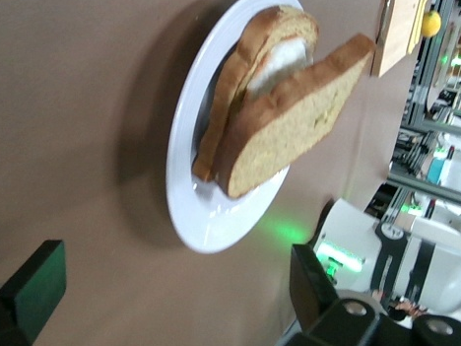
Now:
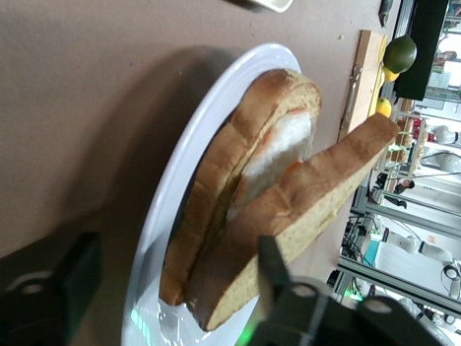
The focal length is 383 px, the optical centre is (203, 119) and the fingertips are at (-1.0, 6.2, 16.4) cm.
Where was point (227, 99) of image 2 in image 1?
[228, 34]
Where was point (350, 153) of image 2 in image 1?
[329, 67]
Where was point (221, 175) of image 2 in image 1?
[230, 90]
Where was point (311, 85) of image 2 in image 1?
[303, 16]
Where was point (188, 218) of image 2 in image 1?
[212, 122]
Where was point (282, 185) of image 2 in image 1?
[271, 93]
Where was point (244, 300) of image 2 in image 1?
[258, 179]
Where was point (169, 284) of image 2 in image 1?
[202, 168]
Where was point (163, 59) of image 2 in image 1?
[182, 9]
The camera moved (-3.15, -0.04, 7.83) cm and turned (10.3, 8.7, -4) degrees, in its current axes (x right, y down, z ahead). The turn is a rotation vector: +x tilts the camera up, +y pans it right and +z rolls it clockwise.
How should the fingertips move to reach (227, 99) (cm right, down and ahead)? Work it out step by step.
In image 1: (228, 34)
Lens distortion: small
Corrected for the turn = (228, 34) rotated by (-10.3, -8.7, 4) degrees = (173, 104)
Shift in x = 173 - 227 = -54 px
Pixels from centre = 173 - 203 = -30 px
Depth = (focal length * move right - pixels from centre * move ahead) / shift = (383 * (-3.15) - (-30) * 7.83) / (-54) = (-1206.45 - (-234.9)) / (-54) = -971.55 / (-54) = 18.0 cm
Right of the camera = (x - centre x) * depth / focal length = (227 - 203) * 18.0 / 383 = 1.1 cm
Down from the camera = (y - centre y) * depth / focal length = (99 - 119) * 18.0 / 383 = -0.9 cm
Offset = (right, down, depth) - fingertips = (1.1, -0.9, 18.0) - (-1.0, 6.2, 16.4) = (2.1, -7.1, 1.6) cm
Between the fingers? no
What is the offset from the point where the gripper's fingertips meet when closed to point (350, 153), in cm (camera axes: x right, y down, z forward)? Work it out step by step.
In image 1: (329, 67)
Lens distortion: small
Corrected for the turn = (329, 67) rotated by (-10.3, -8.7, 4) degrees = (267, 143)
Shift in x = 267 - 350 = -83 px
Pixels from centre = 267 - 203 = 64 px
Depth = (focal length * move right - pixels from centre * move ahead) / shift = (383 * (-3.15) - 64 * 7.83) / (-83) = (-1206.45 - 501.12) / (-83) = -1707.57 / (-83) = 20.6 cm
Right of the camera = (x - centre x) * depth / focal length = (350 - 203) * 20.6 / 383 = 7.9 cm
Down from the camera = (y - centre y) * depth / focal length = (153 - 119) * 20.6 / 383 = 1.8 cm
Offset = (right, down, depth) - fingertips = (7.9, 1.8, 20.6) - (-1.0, 6.2, 16.4) = (8.9, -4.4, 4.2) cm
Between the fingers? no
